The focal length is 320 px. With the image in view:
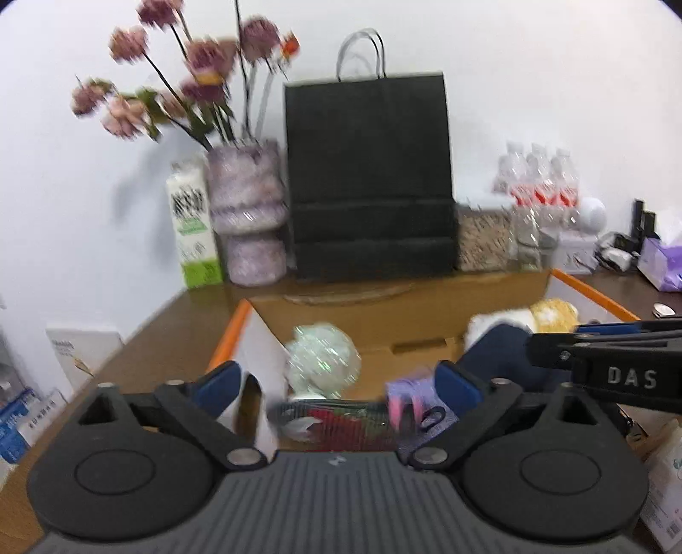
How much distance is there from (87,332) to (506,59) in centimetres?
129.9

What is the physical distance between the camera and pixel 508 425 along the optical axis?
7.5 cm

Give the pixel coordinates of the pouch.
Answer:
(495, 354)

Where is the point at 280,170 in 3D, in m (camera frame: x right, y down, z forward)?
(-0.098, -0.197, 0.514)

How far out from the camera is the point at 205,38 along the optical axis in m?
0.469

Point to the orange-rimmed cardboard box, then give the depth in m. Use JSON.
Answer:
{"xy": [228, 337], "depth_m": 0.225}

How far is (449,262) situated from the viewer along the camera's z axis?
495mm

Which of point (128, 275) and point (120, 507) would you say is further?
point (128, 275)

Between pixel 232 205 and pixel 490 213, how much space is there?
1.370 feet

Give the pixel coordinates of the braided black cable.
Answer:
[432,418]

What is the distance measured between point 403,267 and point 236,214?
0.918 feet

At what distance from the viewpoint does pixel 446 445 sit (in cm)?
6.2

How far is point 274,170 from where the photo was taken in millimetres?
487

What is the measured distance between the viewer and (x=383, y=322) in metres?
0.309

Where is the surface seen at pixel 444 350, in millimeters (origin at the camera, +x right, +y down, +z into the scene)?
(108, 66, 309)

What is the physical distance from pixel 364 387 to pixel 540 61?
706mm

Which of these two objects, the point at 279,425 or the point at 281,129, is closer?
the point at 279,425

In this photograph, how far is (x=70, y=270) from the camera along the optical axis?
688 mm

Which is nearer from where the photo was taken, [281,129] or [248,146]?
[248,146]

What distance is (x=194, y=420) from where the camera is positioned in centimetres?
7.1
